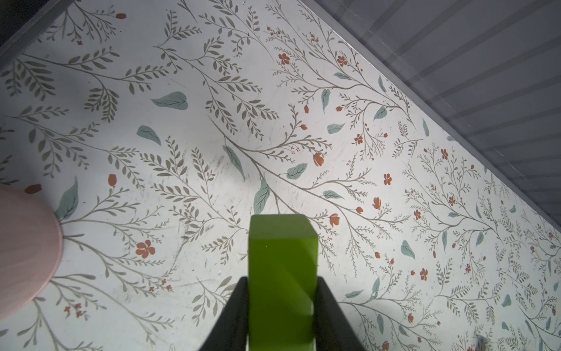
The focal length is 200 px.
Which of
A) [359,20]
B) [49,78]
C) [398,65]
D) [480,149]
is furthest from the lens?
[480,149]

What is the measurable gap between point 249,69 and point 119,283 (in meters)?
0.23

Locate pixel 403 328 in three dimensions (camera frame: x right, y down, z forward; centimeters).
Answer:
(16.3, 19.0, 26.0)

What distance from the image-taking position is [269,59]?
24.1 centimetres

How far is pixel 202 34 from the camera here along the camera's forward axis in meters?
0.21

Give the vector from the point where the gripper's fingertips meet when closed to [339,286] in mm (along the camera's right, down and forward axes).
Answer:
(70, 73, 139)

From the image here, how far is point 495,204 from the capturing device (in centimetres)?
37.6

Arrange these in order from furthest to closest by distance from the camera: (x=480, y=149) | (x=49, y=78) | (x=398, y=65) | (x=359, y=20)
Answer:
(x=480, y=149) → (x=398, y=65) → (x=359, y=20) → (x=49, y=78)

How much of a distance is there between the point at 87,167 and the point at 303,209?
8.04 inches

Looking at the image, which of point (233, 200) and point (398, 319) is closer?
point (233, 200)

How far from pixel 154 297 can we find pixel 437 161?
0.42 metres

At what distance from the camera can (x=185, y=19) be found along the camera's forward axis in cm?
21.1

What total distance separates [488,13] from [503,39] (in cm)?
4.1

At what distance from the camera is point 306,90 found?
0.25m

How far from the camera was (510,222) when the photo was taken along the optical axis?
0.39 meters

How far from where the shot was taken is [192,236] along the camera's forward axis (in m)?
0.18

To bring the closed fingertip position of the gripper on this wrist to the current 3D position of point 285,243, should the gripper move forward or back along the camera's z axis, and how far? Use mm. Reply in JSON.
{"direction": "back", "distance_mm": 17}

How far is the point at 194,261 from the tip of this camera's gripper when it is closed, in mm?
121

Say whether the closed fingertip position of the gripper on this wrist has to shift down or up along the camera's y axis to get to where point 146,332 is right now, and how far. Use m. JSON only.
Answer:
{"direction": "down", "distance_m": 0.072}

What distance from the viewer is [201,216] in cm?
19.0

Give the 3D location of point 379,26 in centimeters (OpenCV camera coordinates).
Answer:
(15.2, -21.4, 30.2)

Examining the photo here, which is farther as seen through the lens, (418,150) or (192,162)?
(418,150)

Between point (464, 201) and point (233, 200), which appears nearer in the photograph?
point (233, 200)

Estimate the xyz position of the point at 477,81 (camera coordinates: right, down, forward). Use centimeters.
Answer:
(31.0, -13.8, 30.7)

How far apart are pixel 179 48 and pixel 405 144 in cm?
33.0

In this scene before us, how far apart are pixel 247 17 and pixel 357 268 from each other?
1.050 ft

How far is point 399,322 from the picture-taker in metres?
0.26
